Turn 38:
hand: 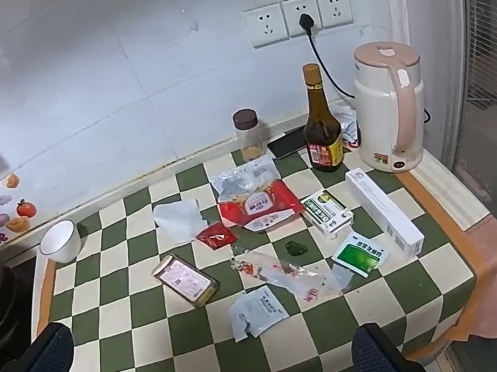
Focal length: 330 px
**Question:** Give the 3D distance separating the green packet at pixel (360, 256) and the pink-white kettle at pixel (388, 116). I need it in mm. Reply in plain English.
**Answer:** roughly 251 mm

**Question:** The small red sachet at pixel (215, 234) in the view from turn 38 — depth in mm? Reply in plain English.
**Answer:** Somewhere near 646 mm.

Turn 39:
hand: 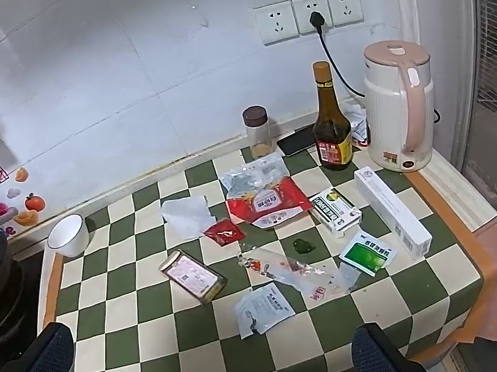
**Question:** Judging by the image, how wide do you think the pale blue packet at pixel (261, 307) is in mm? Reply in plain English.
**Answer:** About 85 mm across.

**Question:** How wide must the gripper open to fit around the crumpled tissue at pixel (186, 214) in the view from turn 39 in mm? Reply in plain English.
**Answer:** Best guess: 100 mm.

